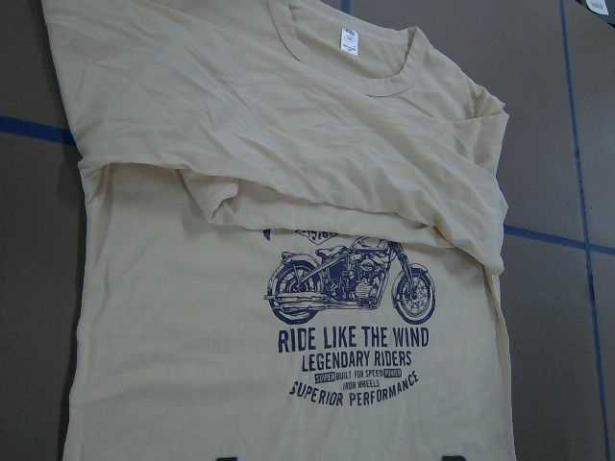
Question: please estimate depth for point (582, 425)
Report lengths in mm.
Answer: Somewhere near 521mm.

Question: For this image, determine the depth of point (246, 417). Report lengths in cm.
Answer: The depth is 31.3cm.

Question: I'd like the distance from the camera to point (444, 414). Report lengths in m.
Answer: 0.408m.

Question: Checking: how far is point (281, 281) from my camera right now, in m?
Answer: It's roughly 0.347m from the lens.

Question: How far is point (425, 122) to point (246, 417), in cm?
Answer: Roughly 32.9cm.

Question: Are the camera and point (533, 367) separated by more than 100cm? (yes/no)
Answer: No.

